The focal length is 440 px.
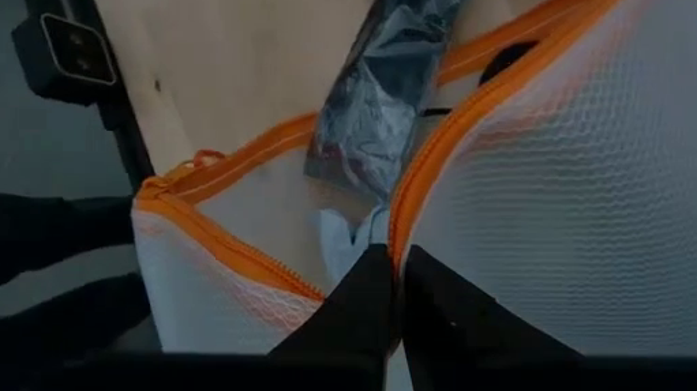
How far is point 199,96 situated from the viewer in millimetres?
291

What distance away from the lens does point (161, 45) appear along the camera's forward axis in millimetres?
296

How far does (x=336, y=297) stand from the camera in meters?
0.07

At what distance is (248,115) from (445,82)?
12.5 cm

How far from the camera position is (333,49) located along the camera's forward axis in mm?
268

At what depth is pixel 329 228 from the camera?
25.7 centimetres

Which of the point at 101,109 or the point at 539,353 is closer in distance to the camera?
the point at 539,353

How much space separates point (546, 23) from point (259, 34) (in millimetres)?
170

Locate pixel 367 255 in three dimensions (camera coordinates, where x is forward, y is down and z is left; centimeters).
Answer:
(9.4, 1.3, -0.4)

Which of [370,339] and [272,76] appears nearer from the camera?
[370,339]

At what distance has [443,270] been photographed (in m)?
0.09

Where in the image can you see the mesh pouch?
(565, 192)

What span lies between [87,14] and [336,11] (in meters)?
0.18

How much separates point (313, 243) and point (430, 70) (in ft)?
0.39

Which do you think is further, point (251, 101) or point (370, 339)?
point (251, 101)

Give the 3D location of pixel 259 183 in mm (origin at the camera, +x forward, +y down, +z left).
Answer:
(271, -8, 54)

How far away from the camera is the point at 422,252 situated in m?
0.10

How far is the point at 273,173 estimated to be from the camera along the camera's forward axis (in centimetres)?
27.0
